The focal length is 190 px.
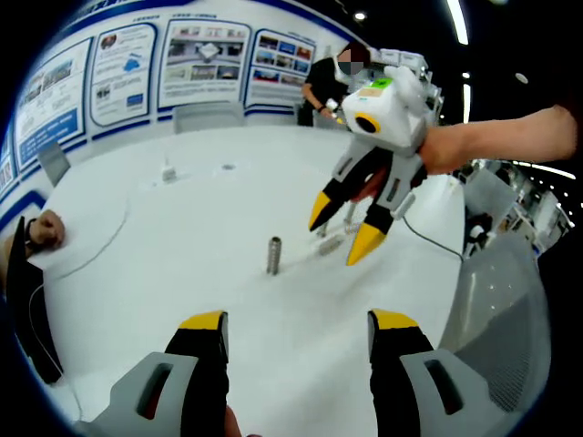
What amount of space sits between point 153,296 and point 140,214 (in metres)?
0.19

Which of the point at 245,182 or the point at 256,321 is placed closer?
the point at 256,321

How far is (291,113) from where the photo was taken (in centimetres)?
237.3

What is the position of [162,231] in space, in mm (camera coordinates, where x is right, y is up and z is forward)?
(-216, -15, 262)

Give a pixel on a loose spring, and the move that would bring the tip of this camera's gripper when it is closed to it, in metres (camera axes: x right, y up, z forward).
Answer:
(330, 244), offset (0.052, 0.024, 0.185)

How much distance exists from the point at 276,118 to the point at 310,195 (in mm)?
2298

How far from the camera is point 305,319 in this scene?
20.0 centimetres

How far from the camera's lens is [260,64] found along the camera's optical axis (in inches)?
65.40

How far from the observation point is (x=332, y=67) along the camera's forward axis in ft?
3.84

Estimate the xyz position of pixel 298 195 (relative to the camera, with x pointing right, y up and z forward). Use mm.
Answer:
(7, 60, 423)

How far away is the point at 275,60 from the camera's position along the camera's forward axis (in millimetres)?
1730

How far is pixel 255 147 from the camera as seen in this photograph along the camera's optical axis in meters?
0.68

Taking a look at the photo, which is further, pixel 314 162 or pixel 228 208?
pixel 314 162

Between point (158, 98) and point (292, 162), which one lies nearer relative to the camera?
point (292, 162)

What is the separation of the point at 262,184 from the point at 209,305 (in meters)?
0.31

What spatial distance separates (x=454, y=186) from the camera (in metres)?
0.76

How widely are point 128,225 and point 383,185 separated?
1.300 feet

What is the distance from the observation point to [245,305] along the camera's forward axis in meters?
0.20
